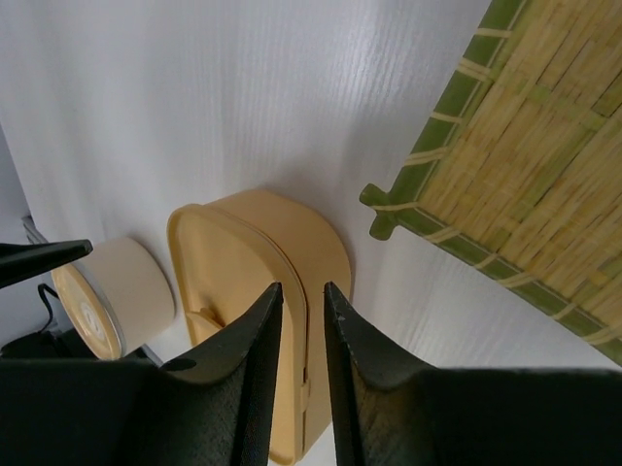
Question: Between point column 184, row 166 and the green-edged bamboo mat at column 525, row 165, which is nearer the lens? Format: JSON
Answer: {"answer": "green-edged bamboo mat at column 525, row 165"}

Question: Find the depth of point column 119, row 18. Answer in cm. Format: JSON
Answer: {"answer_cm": 26.1}

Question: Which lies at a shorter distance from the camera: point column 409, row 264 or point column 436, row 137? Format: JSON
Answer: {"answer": "point column 436, row 137"}

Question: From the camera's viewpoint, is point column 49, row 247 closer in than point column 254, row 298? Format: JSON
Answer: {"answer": true}

